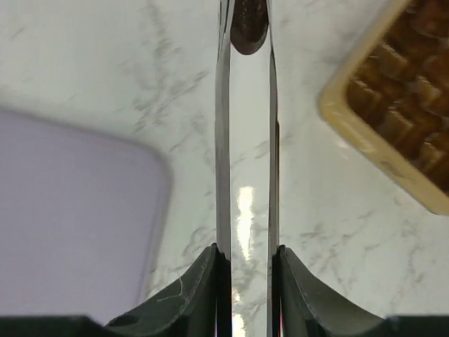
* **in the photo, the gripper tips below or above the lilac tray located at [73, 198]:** below
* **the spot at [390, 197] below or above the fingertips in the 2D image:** above
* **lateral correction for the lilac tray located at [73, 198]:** left
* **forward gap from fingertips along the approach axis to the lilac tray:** 11.4 centimeters
